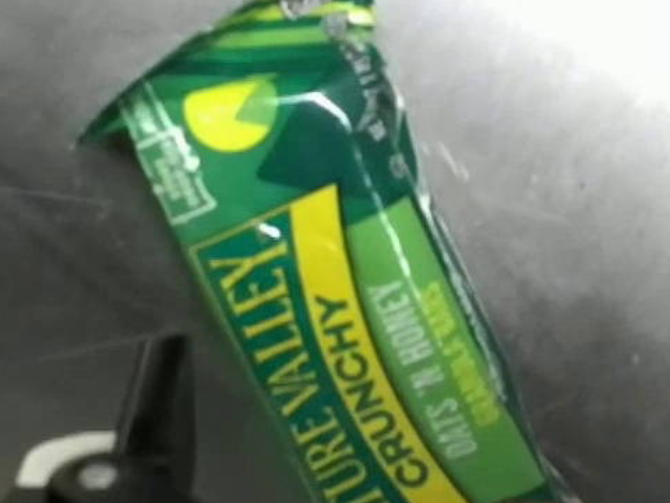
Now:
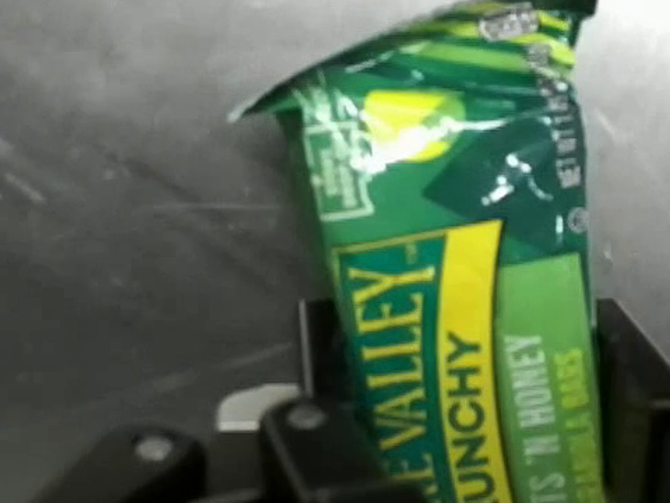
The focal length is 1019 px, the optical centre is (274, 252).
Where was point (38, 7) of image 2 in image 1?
out of view
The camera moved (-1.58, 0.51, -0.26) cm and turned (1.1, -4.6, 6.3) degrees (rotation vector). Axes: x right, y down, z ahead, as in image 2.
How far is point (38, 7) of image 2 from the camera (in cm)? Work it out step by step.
In image 1: out of view, so can't triangulate
Depth by eye ≈ 17.7 cm
